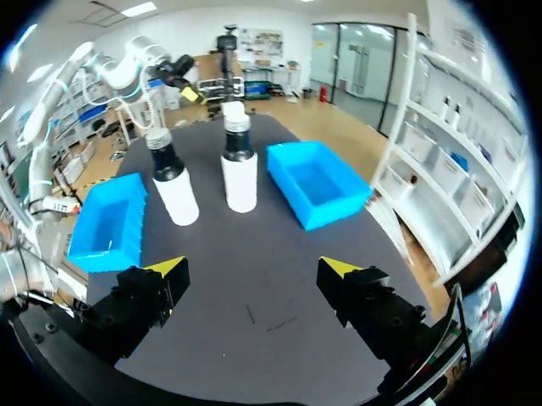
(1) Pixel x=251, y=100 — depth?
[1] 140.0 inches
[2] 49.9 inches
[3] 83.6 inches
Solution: [1]
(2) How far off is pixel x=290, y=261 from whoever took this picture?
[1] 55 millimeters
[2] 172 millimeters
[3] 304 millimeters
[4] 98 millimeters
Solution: [3]
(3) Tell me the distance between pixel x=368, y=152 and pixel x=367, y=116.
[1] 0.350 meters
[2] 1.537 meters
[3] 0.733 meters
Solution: [2]
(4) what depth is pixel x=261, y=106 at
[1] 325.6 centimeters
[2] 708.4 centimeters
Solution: [1]
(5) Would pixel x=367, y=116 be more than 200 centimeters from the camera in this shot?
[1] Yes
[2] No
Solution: [1]
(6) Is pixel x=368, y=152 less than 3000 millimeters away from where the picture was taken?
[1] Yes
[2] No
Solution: [1]
